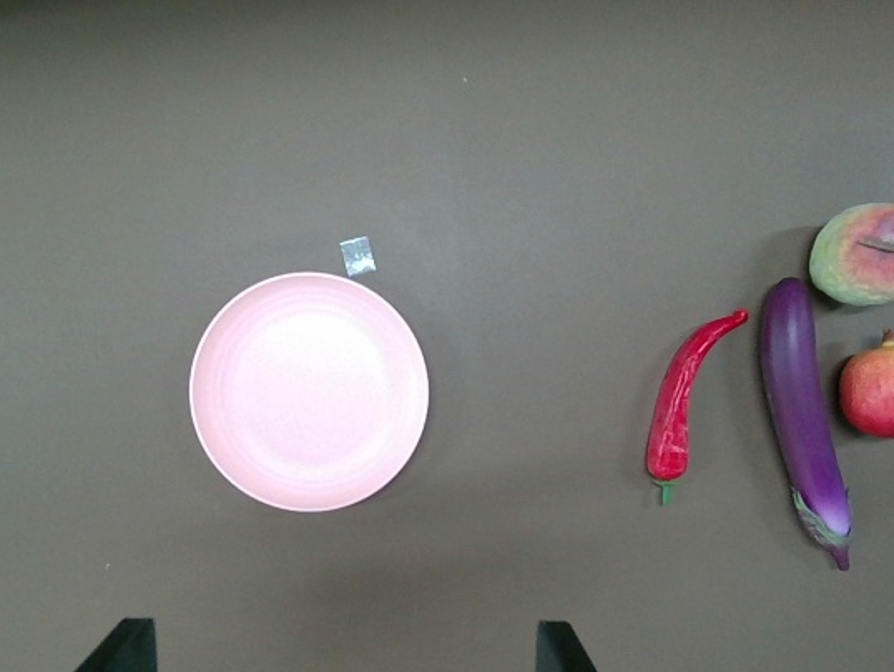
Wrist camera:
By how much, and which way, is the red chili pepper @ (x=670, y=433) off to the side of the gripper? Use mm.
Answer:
right by 245 millimetres
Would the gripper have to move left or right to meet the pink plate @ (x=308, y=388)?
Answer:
left
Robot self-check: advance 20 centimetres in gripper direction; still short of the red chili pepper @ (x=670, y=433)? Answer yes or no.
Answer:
yes
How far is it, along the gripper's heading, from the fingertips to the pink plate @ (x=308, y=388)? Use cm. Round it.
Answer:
39 centimetres
